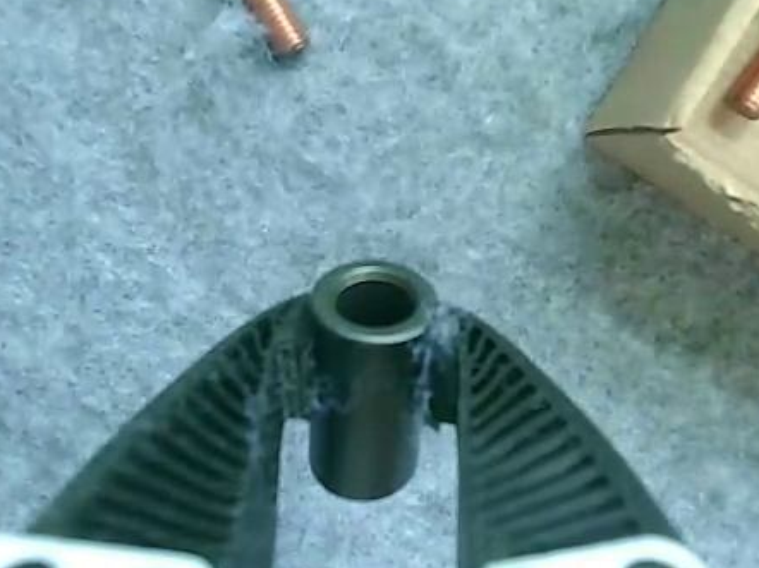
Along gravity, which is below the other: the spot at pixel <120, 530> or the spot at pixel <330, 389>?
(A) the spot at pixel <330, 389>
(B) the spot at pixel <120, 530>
A
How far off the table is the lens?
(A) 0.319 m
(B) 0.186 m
B
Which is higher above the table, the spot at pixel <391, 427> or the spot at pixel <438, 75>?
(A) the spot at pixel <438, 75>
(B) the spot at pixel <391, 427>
B
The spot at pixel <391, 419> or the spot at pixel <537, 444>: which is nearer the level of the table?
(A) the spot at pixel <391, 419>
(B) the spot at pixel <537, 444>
A
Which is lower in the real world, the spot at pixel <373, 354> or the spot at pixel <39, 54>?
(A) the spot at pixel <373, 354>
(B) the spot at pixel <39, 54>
B
